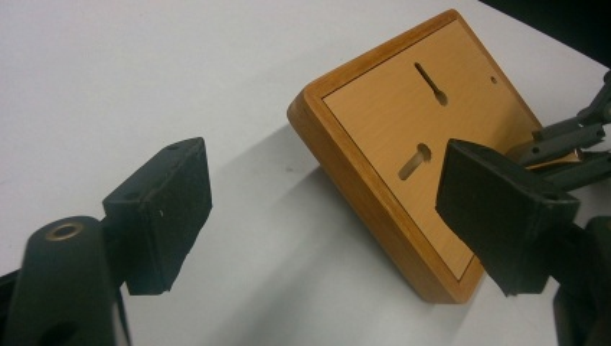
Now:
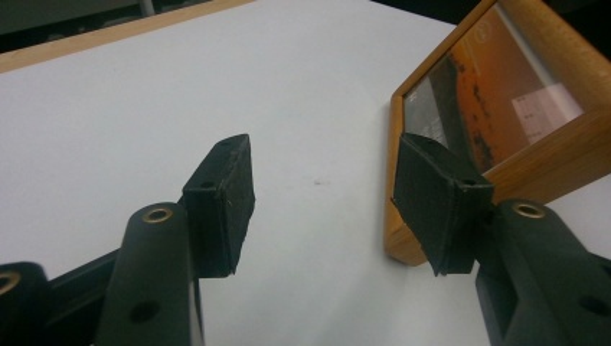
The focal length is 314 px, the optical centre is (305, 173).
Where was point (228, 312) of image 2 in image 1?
[158, 328]
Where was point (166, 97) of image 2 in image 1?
[118, 35]
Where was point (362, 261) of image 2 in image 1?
[330, 274]
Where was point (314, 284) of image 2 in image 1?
[270, 299]
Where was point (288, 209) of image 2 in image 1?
[251, 200]
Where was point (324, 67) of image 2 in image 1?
[318, 24]
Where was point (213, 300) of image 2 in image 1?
[141, 312]
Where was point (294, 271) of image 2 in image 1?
[247, 280]
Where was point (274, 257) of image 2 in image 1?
[225, 260]
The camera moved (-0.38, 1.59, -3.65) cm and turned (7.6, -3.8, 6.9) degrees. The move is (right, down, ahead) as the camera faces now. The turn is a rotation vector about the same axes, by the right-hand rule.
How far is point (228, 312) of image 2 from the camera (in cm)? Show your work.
In image 1: (158, 328)
Lens distortion: small
With the camera's turn undone = (158, 328) rotated by (-7.6, 3.8, -6.9) degrees = (195, 395)
Parallax in y = 395 − 312 = 83 px
Pixels from centre = 395 − 173 = 222 px
Depth = (focal length × move down − pixels from centre × move ahead) ÷ parallax = (314 × 1.59 − 222 × (-3.65)) ÷ 83 = (499.26 − (-810.3)) ÷ 83 = 1309.56 ÷ 83 = 15.8 cm
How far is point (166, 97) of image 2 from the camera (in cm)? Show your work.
In image 1: (118, 35)
Lens distortion: small
With the camera's turn undone = (118, 35) rotated by (-7.6, 3.8, -6.9) degrees = (141, 106)
Parallax in x = 141 − 166 = -25 px
Pixels from centre = 141 − 305 = -164 px
Depth = (focal length × move right − pixels from centre × move ahead) ÷ parallax = (314 × (-0.38) − (-164) × (-3.65)) ÷ (-25) = (-119.32 − 598.6) ÷ (-25) = -717.92 ÷ (-25) = 28.7 cm
